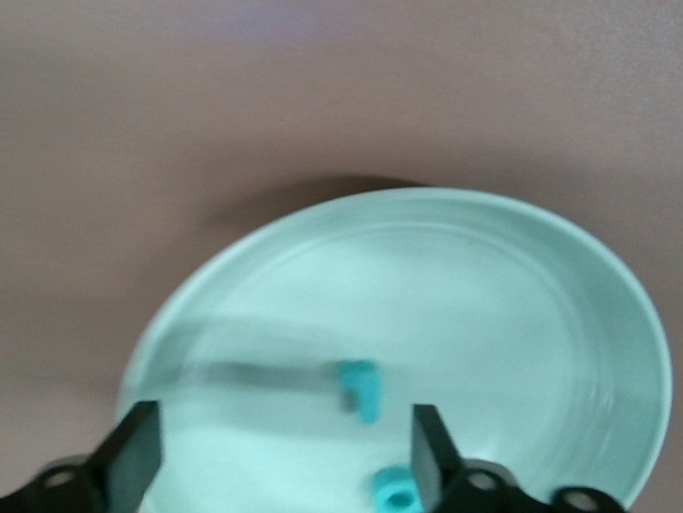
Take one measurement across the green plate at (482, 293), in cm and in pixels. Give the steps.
True span ≈ 18.4 cm
Edges: (119, 404), (662, 327)
Span in the image = √((662 − 119)² + (404 − 327)²) = 548 px
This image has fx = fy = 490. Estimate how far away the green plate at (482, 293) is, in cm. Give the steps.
Depth = focal length × true span ÷ span in the image = 490 × 18.4 ÷ 548 = 16.5 cm
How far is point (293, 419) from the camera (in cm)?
19.6
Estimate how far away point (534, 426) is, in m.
0.203
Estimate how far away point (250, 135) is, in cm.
16.1
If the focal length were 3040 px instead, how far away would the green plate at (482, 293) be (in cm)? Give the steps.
Depth = focal length × true span ÷ span in the image = 3040 × 18.4 ÷ 548 = 102.1 cm
